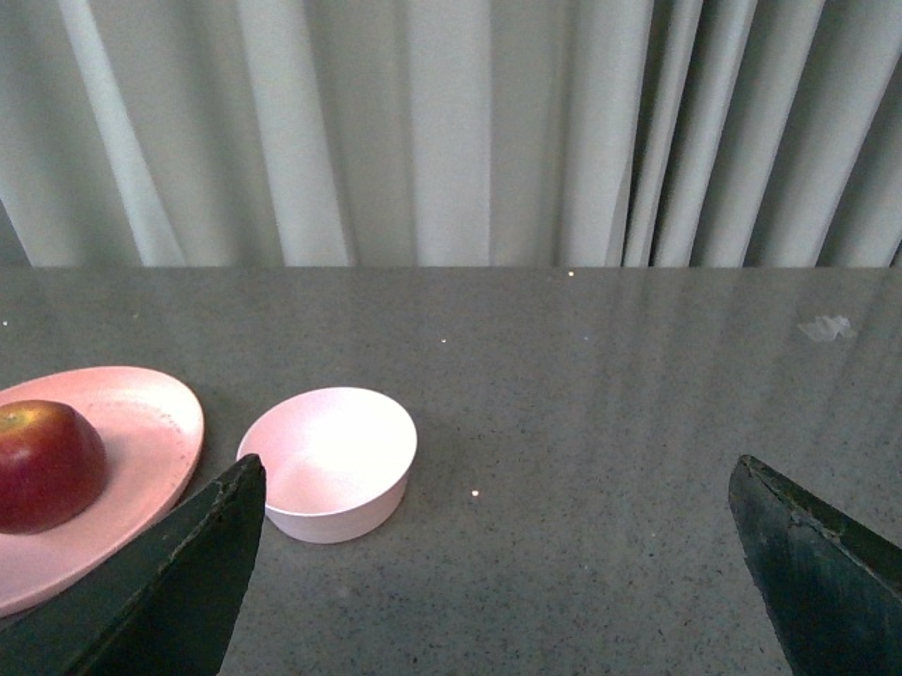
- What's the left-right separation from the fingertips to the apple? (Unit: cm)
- 26 cm to the left
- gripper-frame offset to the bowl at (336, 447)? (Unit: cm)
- 10 cm to the left, then 22 cm down, then 26 cm forward
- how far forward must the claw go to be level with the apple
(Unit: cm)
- 20 cm
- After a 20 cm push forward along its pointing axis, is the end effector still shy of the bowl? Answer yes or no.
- yes
